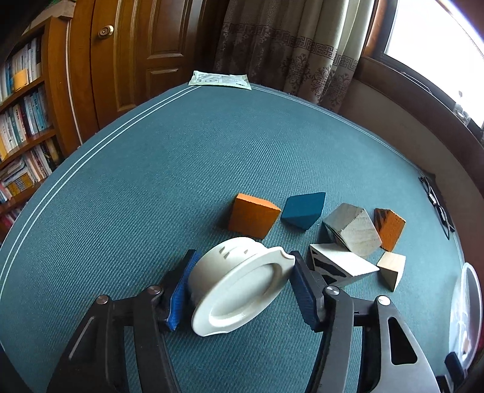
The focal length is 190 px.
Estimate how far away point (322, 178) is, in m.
0.210
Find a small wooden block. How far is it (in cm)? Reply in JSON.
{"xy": [392, 269], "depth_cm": 12.8}
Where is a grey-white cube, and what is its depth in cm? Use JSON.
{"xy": [352, 230], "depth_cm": 12.7}
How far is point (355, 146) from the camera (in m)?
0.294
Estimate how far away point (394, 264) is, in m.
0.132
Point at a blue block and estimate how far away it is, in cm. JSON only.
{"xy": [302, 210], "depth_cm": 15.2}
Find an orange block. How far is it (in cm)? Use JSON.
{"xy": [253, 219], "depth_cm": 12.7}
